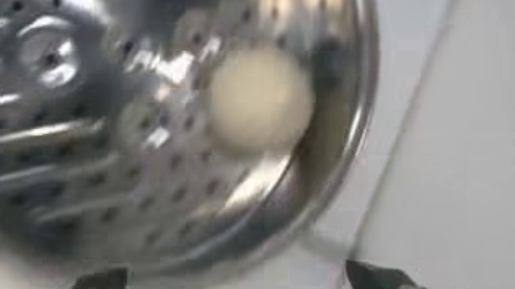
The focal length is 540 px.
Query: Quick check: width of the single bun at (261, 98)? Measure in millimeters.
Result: 71 mm
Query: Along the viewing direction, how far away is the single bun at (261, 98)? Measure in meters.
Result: 0.341 m
